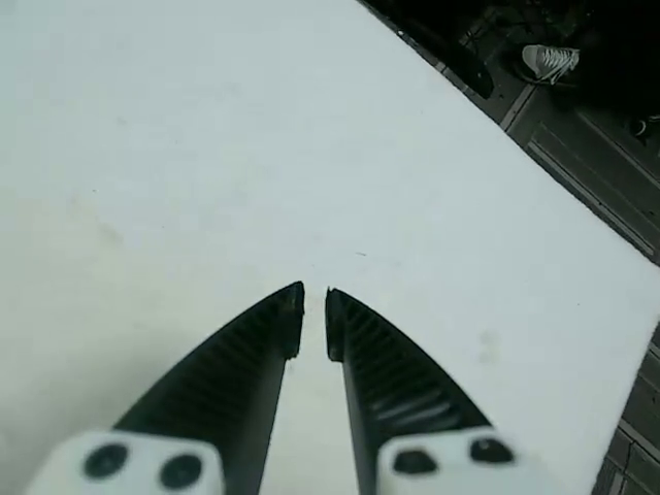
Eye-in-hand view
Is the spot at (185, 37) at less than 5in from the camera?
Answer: no
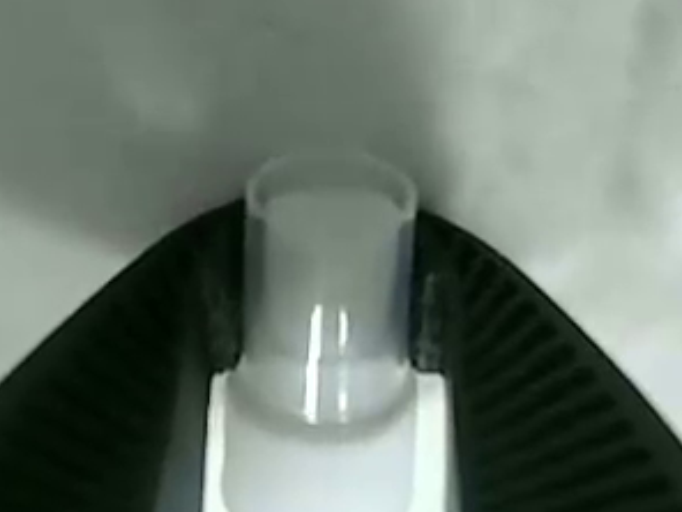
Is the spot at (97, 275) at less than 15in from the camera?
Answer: yes
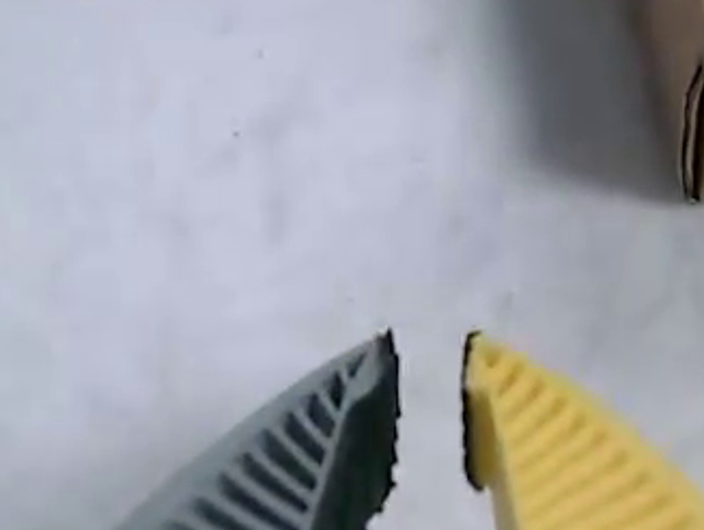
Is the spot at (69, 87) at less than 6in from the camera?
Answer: no
